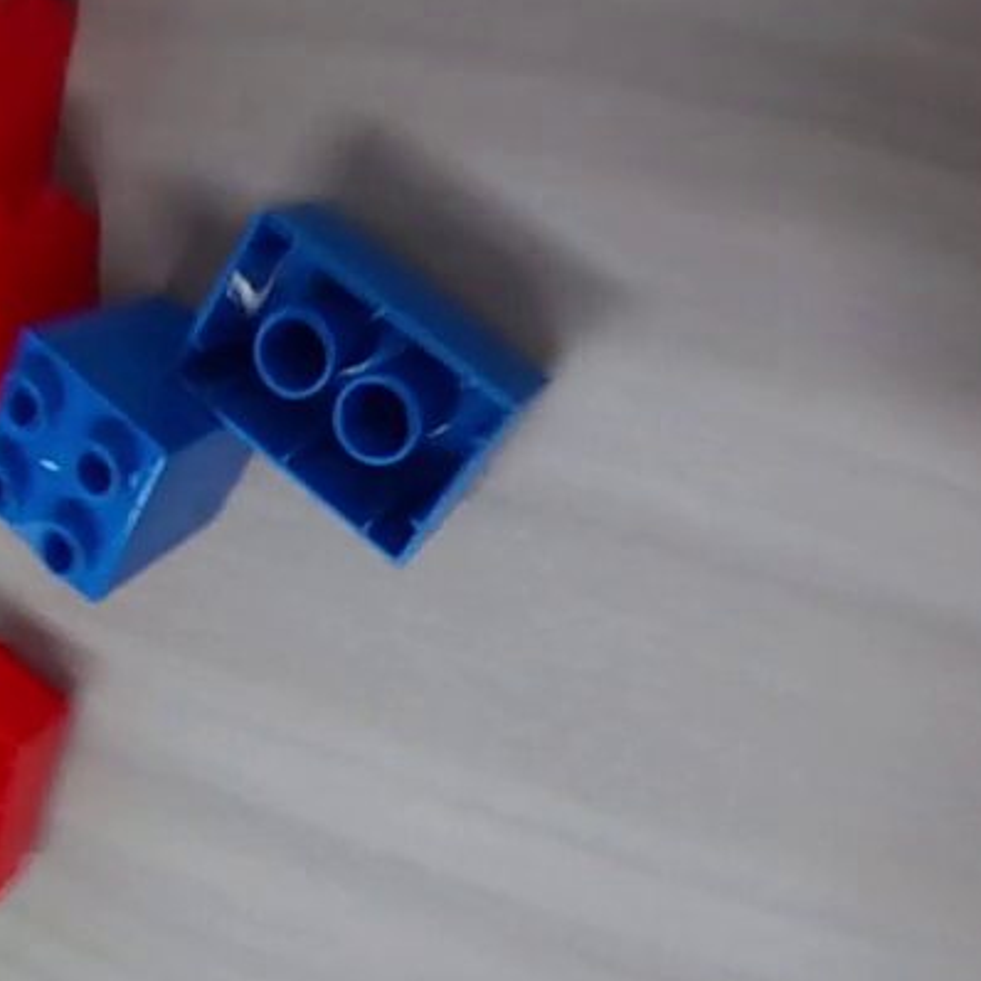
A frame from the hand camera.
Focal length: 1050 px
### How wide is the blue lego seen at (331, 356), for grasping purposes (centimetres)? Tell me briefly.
The blue lego seen at (331, 356) measures 3.4 centimetres across.

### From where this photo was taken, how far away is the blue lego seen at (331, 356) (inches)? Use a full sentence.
The range from the camera to the blue lego seen at (331, 356) is 5.6 inches.

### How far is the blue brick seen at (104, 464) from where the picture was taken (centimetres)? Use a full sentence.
From where the picture was taken, the blue brick seen at (104, 464) is about 14.0 centimetres away.

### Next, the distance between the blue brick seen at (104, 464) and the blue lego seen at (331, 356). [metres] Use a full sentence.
The vector from the blue brick seen at (104, 464) to the blue lego seen at (331, 356) has a length of 0.037 metres.

